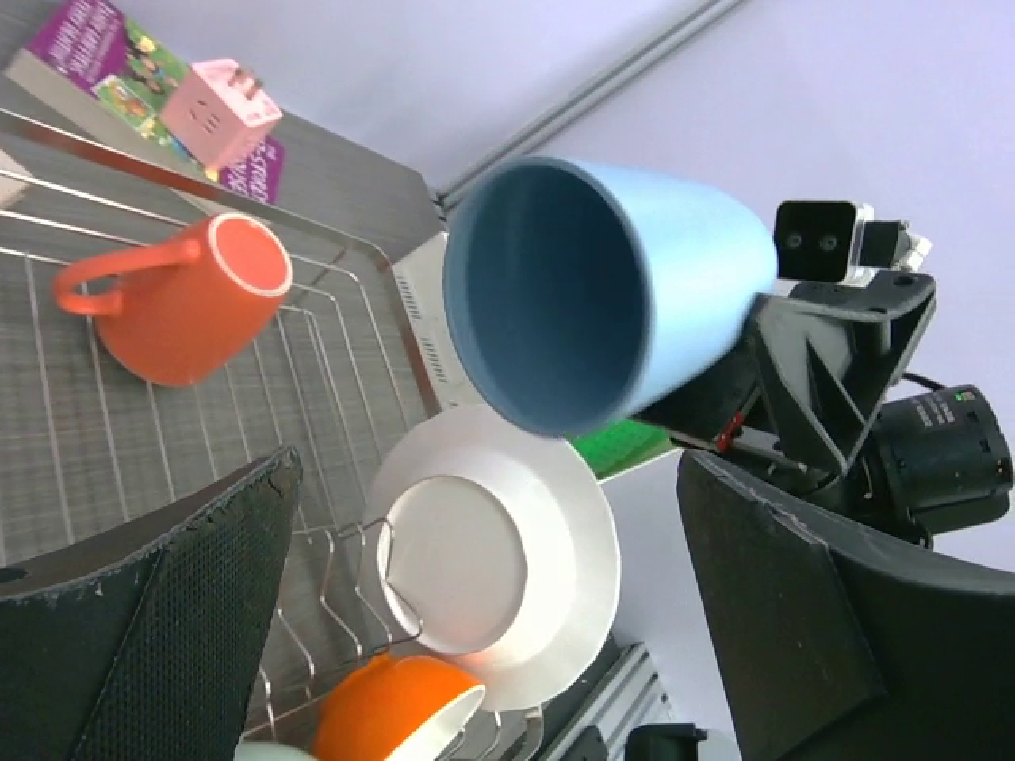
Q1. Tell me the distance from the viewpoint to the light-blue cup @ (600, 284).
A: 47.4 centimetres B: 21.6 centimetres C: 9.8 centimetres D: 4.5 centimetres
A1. B

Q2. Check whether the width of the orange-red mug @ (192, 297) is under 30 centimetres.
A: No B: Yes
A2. B

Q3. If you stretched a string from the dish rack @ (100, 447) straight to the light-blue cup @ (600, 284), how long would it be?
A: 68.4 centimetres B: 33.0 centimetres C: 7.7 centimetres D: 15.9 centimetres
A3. B

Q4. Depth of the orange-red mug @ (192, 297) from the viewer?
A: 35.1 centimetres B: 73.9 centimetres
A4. A

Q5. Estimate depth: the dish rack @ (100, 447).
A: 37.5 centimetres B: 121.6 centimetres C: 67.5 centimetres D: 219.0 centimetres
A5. A

